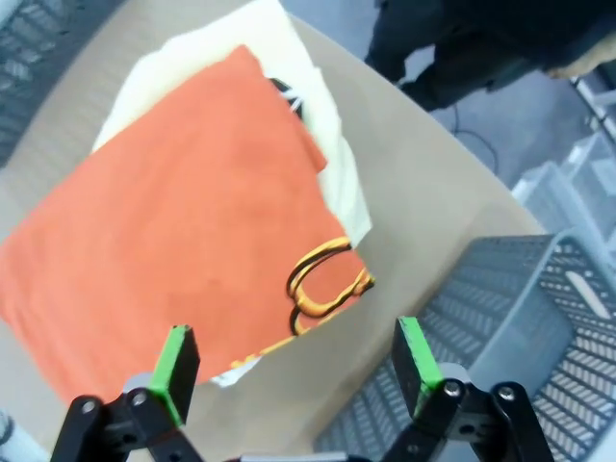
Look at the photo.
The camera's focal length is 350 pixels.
* **more distant of pixel x=545, y=106 / pixel x=366, y=369:** pixel x=545, y=106
* **more distant of pixel x=61, y=124 / pixel x=109, y=168:** pixel x=61, y=124
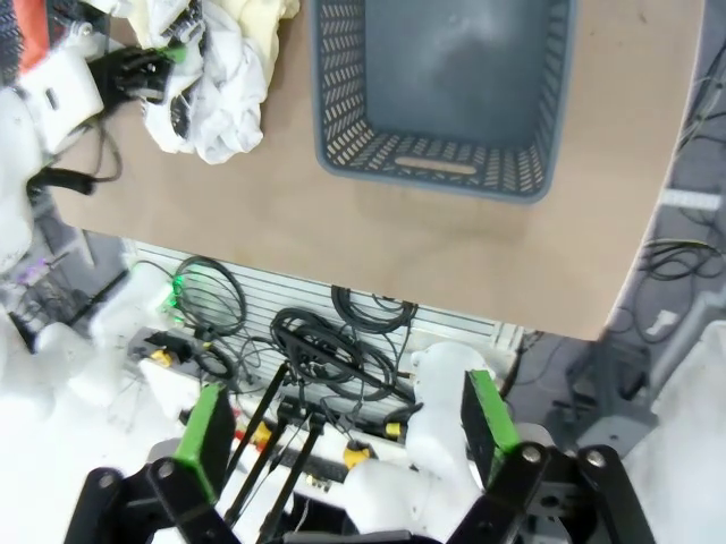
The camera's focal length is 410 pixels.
* **more distant of pixel x=432, y=273 / pixel x=277, y=410:** pixel x=277, y=410
* **more distant of pixel x=310, y=245 / pixel x=398, y=321:** pixel x=398, y=321
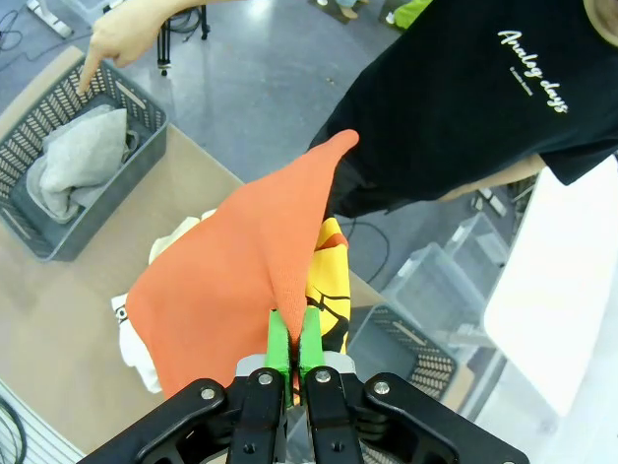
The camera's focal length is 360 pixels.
* **more distant of pixel x=103, y=414 / pixel x=489, y=329:** pixel x=489, y=329
* **more distant of pixel x=496, y=228 / pixel x=505, y=35:** pixel x=496, y=228
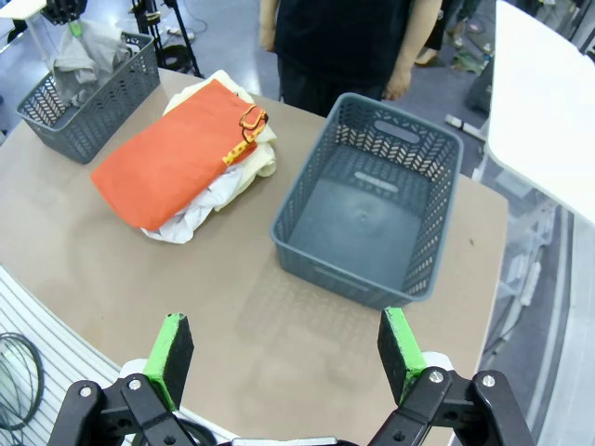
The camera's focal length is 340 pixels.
* **more distant of pixel x=121, y=234 / pixel x=282, y=18:** pixel x=282, y=18
* **more distant of pixel x=304, y=321 / pixel x=293, y=426:** pixel x=304, y=321
